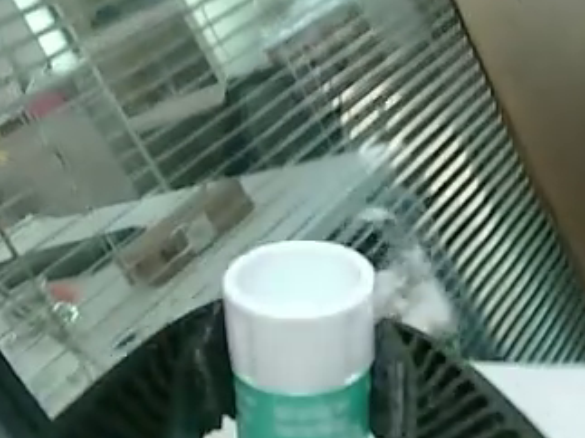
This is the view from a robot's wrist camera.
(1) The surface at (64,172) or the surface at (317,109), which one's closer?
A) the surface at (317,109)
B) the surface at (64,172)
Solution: B) the surface at (64,172)
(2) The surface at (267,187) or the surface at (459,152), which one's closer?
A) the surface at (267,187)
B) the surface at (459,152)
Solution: A) the surface at (267,187)
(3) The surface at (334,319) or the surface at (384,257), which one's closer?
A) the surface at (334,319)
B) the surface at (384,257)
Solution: A) the surface at (334,319)
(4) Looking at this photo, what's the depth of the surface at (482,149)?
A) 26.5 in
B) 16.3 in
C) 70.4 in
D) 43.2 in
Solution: D) 43.2 in
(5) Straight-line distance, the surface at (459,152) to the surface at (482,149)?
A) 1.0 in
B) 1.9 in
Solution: B) 1.9 in
